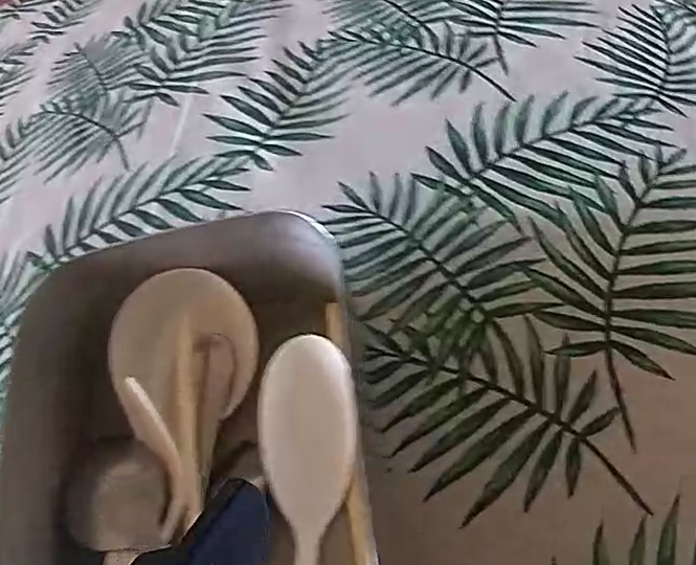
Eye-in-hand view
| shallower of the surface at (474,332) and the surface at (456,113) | surface at (474,332) |
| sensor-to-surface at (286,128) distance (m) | 0.324 |
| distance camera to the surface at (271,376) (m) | 0.216 |
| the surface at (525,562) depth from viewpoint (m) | 0.184 |
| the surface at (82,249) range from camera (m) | 0.308 |
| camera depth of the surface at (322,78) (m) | 0.348 |
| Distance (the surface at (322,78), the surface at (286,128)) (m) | 0.045 |
